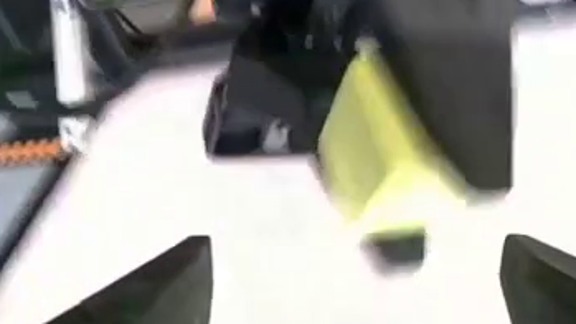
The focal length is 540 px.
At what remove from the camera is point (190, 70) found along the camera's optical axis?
55.9 centimetres

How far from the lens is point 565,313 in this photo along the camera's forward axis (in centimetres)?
8.3

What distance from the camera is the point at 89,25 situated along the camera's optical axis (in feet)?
1.756

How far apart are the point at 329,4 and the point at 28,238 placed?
358mm

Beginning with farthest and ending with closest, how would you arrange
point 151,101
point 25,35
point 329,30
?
point 25,35 > point 151,101 > point 329,30

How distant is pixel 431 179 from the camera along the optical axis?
4.55 inches

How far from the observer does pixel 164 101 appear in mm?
527

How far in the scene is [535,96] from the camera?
1.260 ft

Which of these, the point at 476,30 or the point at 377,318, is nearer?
the point at 476,30

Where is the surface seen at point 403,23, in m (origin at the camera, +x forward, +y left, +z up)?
(0.114, -0.025, 0.029)

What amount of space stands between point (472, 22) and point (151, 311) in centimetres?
8.2

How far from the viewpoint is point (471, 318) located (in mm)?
274

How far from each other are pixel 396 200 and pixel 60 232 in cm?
36.3

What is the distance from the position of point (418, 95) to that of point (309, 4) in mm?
68

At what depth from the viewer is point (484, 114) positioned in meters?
0.105

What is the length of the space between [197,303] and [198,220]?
0.991ft

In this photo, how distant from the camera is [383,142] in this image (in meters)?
0.123

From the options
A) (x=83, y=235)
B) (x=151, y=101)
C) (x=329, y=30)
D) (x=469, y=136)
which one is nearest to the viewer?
(x=469, y=136)

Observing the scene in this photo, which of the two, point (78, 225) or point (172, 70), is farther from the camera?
point (172, 70)

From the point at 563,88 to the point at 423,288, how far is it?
196 mm

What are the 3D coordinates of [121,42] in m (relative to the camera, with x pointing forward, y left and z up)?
(0.557, 0.170, 0.122)

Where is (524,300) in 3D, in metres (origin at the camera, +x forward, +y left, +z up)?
(0.096, -0.043, -0.025)

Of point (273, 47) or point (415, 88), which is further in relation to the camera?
point (273, 47)
